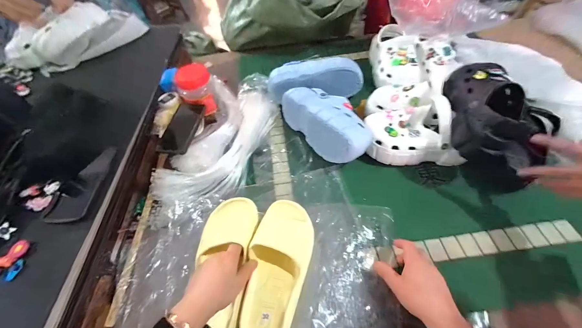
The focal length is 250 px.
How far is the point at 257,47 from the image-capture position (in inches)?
36.94

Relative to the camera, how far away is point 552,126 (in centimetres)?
48.8

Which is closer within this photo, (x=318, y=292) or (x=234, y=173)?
(x=318, y=292)

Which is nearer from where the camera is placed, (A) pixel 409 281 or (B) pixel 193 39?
(A) pixel 409 281

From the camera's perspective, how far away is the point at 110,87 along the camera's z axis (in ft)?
2.835

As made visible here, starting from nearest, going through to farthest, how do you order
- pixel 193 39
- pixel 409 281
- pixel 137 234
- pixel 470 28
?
pixel 409 281, pixel 137 234, pixel 470 28, pixel 193 39

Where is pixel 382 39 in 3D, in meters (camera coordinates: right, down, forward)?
(0.273, -0.371, 0.736)

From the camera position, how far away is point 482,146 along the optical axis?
45.2 centimetres

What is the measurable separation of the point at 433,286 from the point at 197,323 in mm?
331

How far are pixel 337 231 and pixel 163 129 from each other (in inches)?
19.16

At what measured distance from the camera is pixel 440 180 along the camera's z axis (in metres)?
0.547

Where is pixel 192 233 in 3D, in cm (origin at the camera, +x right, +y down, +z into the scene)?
(-20.2, 14.3, 50.7)

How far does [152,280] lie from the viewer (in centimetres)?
44.9

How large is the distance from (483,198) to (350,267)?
1.074 feet

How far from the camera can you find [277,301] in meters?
0.408

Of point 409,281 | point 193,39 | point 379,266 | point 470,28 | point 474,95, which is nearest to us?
point 409,281

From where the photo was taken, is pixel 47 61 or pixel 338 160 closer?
pixel 338 160

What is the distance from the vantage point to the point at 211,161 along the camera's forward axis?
60.0cm

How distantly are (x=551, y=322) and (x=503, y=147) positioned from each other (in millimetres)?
287

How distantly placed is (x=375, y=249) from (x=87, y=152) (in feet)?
2.480

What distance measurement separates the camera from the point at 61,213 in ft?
1.656

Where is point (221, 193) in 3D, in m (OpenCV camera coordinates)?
(-0.157, 0.067, 0.555)

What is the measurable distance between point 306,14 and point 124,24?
597 mm
